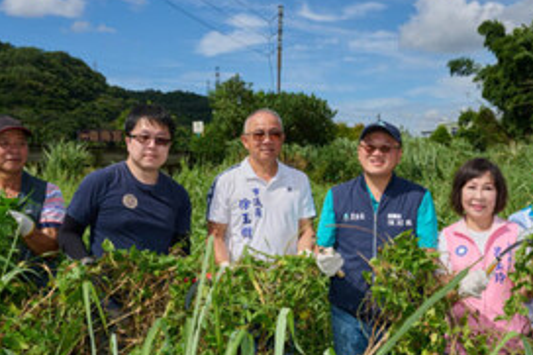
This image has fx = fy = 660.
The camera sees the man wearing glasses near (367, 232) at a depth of 281.2 cm.
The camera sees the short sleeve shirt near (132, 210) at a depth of 270.9 cm.
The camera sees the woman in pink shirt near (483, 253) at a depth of 257.7 cm.
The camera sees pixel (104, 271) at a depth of 197.6 cm.
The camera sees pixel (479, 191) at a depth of 263.4 cm.
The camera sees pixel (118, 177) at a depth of 275.3 cm.
